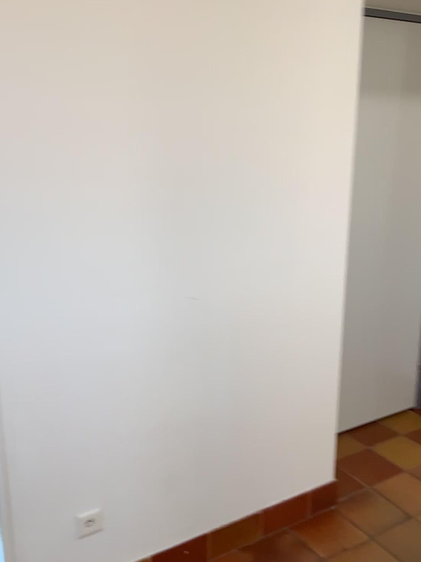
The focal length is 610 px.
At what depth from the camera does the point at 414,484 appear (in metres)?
2.79

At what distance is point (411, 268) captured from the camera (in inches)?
128

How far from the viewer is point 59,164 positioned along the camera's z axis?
5.64ft

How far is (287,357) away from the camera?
2.34 metres

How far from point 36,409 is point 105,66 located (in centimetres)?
102

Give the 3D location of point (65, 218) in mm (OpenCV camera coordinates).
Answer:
(-416, -178, 1762)

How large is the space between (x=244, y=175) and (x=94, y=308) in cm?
66

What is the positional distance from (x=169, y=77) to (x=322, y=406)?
143 centimetres

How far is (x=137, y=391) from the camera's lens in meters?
2.02

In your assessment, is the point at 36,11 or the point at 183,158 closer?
the point at 36,11

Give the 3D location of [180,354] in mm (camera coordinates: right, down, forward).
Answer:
(-101, 249, 2079)

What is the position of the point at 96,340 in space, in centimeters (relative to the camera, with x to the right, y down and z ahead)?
(-35, 18, 190)

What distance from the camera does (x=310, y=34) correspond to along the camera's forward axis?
6.74ft

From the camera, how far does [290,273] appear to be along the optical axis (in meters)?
2.26

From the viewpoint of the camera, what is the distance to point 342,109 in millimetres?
2198

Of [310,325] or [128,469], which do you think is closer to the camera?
[128,469]

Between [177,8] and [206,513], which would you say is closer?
[177,8]

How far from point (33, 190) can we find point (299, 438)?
4.77ft

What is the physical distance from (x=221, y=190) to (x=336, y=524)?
1.48 m

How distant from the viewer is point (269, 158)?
2.09m

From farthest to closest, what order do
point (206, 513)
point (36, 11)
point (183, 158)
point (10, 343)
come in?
point (206, 513)
point (183, 158)
point (10, 343)
point (36, 11)

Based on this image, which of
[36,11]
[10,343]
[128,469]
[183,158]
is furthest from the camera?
[128,469]

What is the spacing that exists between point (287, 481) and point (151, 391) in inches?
32.0
